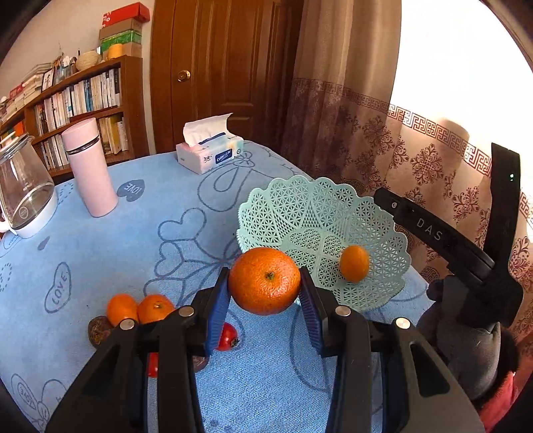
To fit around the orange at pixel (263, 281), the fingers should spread 4 cm.
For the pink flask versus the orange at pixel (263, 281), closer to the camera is the orange.
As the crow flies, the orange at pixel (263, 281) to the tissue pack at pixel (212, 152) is 35 cm.
